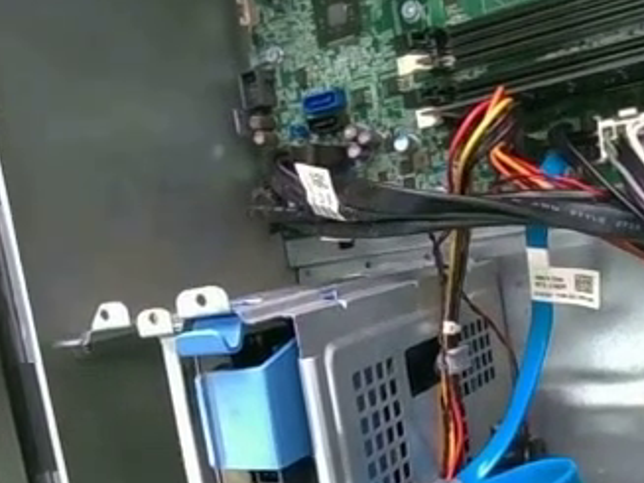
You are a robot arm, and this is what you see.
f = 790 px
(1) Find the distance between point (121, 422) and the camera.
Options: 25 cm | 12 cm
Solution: 25 cm
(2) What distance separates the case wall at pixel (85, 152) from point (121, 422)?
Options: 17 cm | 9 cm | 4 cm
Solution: 9 cm
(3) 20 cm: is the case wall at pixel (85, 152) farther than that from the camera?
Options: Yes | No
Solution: Yes
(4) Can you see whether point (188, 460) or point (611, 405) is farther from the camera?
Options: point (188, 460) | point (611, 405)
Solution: point (611, 405)
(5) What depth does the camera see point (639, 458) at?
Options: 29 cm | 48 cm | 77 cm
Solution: 29 cm
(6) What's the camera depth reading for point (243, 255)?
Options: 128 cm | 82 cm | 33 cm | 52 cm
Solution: 33 cm
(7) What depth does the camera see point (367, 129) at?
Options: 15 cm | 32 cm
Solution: 32 cm
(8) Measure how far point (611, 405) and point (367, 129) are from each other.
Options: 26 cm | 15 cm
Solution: 15 cm
